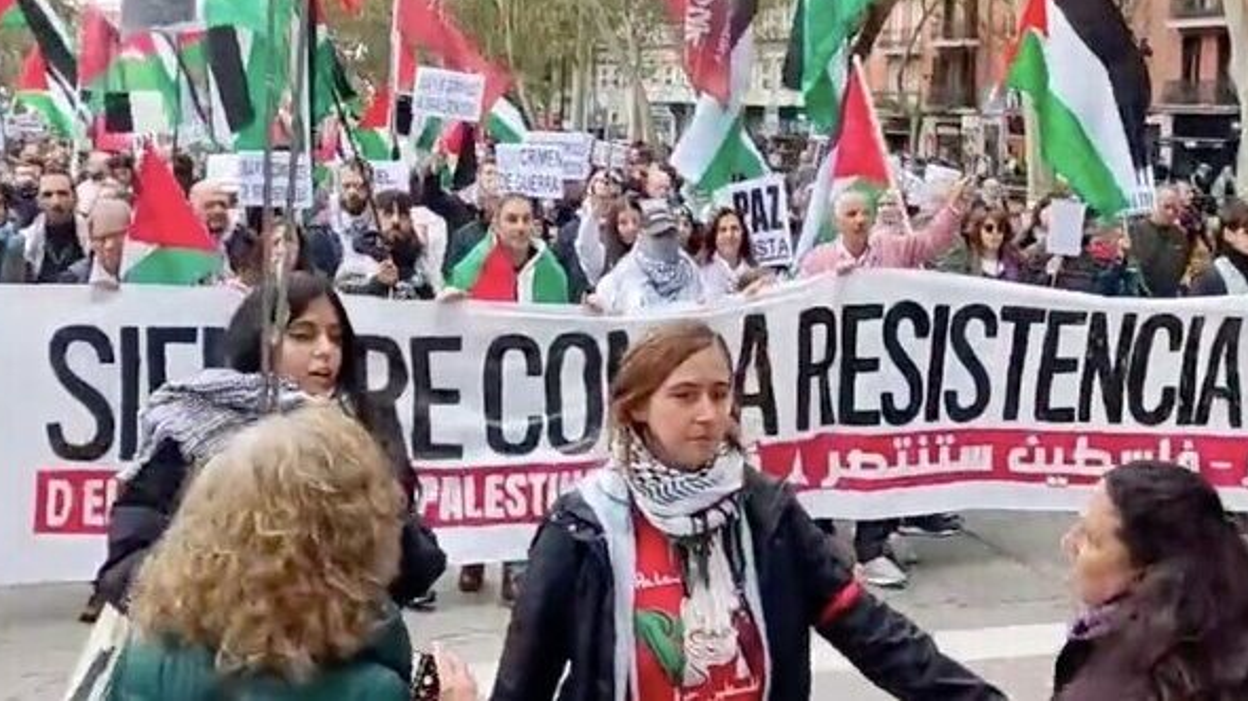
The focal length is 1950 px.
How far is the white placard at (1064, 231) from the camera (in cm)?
1008.6
